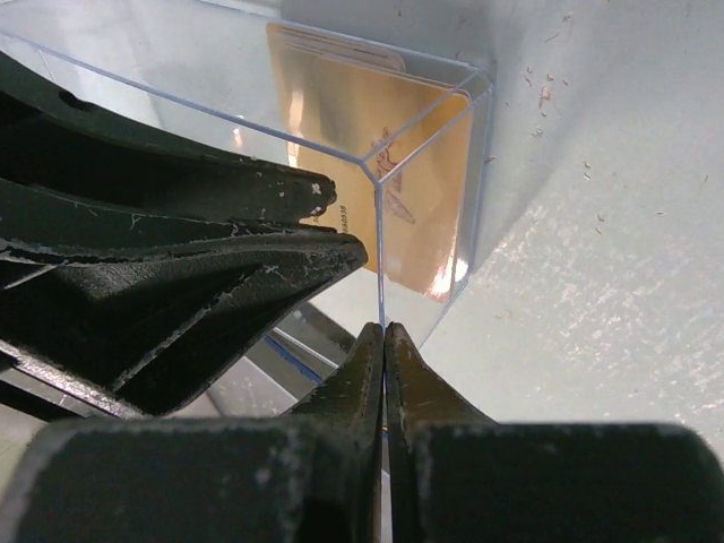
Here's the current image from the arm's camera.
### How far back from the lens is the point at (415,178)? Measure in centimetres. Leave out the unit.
16.4

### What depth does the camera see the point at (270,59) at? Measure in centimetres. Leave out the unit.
19.2

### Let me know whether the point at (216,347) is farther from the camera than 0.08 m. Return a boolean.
true

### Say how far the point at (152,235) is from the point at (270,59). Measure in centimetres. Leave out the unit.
11.0

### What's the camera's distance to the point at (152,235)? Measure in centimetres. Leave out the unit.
11.3

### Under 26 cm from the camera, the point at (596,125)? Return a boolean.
true

